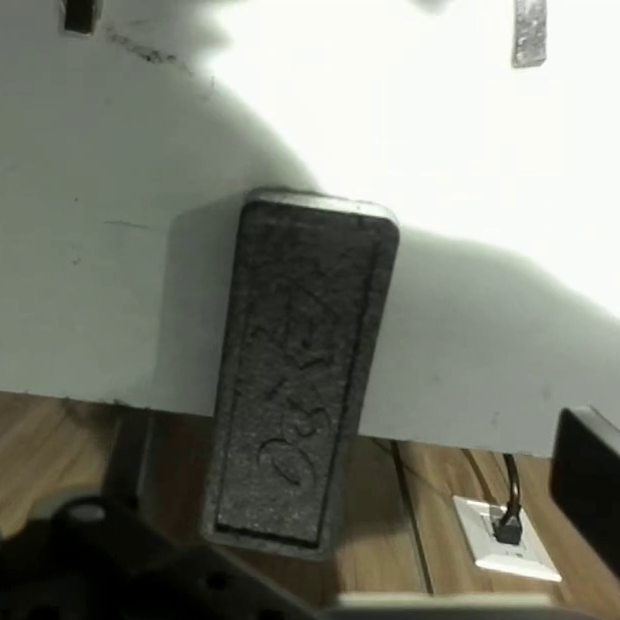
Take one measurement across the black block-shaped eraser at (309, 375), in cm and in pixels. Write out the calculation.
Actual size ≈ 4.7 cm
Endpoints: (222, 360), (366, 386)
Size in the image = sqrt((366 - 222)^2 + (386 - 360)^2) = 146 px
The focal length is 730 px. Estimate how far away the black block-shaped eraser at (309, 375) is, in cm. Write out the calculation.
Distance from the camera = focal length * actual size / size in the image = 730 * 4.7 / 146 = 23.5 cm
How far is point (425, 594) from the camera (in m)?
0.697
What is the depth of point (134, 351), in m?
0.283
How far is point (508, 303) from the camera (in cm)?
25.9
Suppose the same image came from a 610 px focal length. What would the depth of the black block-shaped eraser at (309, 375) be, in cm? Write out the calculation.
Distance from the camera = focal length * actual size / size in the image = 610 * 4.7 / 146 = 19.6 cm
